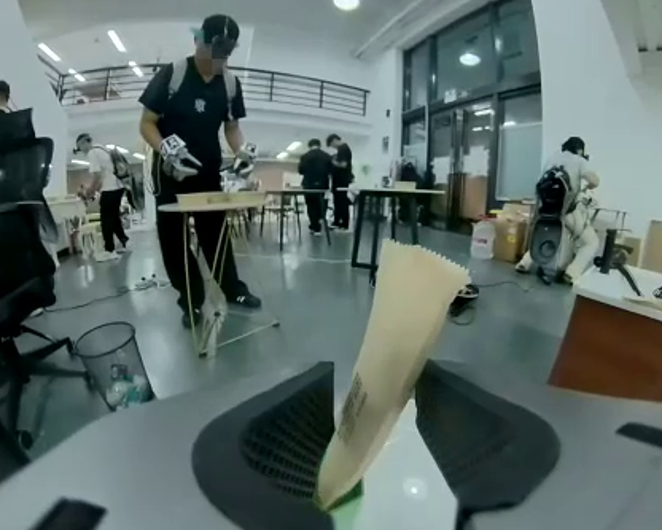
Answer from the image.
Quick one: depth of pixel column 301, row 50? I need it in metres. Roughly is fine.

Approx. 4.6 m.

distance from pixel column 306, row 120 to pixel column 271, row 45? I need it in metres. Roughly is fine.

Approx. 2.1 m.

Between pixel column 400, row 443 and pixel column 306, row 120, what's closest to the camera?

Pixel column 400, row 443.

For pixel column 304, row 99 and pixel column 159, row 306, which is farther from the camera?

Pixel column 304, row 99.

